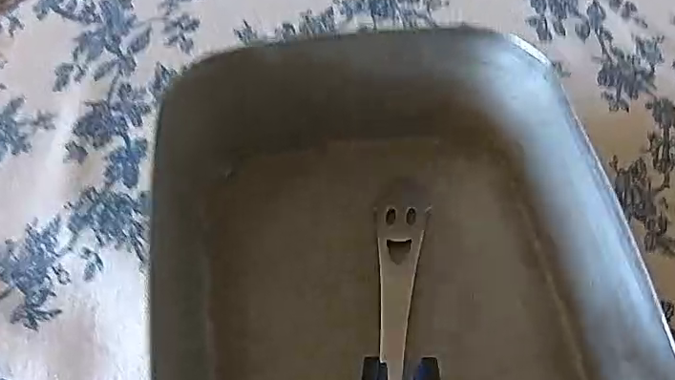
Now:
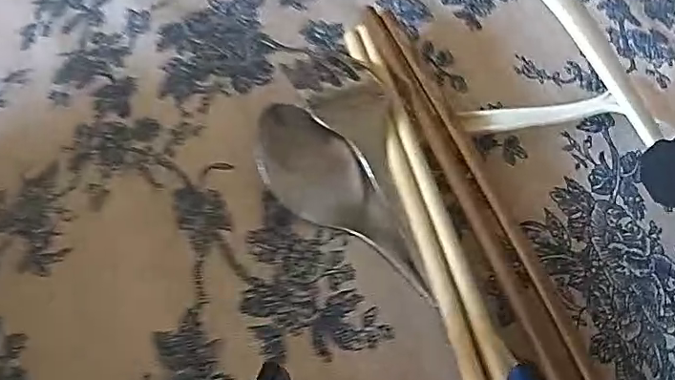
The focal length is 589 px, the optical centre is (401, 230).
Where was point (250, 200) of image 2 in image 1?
out of view
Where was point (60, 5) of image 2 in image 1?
[556, 8]
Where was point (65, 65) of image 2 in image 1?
[601, 71]
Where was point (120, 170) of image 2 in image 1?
out of view
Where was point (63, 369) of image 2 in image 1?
out of view
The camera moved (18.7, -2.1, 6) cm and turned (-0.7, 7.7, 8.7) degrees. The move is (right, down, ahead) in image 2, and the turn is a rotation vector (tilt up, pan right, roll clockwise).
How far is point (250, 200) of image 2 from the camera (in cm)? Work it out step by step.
Match in image 1: out of view, so can't triangulate
Depth ≈ 18.3 cm
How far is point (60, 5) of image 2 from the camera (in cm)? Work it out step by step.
Match in image 1: (556, 8)
Lens distortion: too large to triangulate
Depth ≈ 23.2 cm
